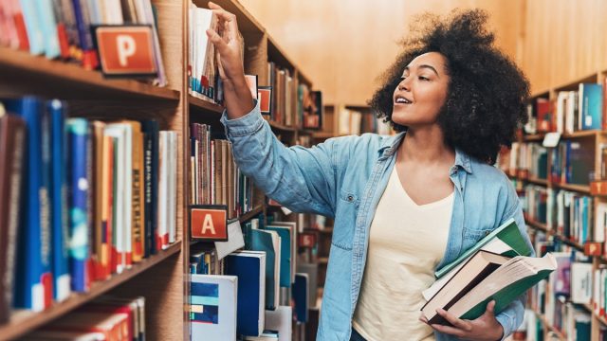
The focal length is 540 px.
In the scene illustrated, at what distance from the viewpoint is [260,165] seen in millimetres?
1402

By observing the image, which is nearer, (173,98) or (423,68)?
(173,98)

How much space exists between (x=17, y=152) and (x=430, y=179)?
113cm

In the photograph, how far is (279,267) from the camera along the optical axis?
1.93 meters

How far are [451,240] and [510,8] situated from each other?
15.4 feet

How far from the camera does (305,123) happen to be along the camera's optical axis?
346cm

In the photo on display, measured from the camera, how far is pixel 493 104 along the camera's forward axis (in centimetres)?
165

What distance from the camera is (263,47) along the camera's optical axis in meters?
2.10

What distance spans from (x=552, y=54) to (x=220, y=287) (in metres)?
4.22

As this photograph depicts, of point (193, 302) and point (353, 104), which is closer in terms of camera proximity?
point (193, 302)

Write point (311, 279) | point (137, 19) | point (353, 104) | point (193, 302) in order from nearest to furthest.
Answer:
1. point (137, 19)
2. point (193, 302)
3. point (311, 279)
4. point (353, 104)

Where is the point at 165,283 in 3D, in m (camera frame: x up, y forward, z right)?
(-0.26, 1.23, -0.32)

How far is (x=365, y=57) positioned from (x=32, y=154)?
4.93 meters

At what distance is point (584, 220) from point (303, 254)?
1.78 metres

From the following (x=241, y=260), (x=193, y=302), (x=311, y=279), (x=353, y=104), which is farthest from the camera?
(x=353, y=104)

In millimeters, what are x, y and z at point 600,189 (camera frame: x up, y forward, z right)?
(-100, 2756, 1531)

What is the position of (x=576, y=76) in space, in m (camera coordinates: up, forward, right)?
(0.70, 3.97, 2.02)

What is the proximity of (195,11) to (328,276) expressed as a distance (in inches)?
32.7

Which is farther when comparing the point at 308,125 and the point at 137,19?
the point at 308,125

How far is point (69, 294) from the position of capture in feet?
2.55

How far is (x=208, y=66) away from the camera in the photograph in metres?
1.39

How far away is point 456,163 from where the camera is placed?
60.1 inches

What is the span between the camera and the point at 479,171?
5.11 ft
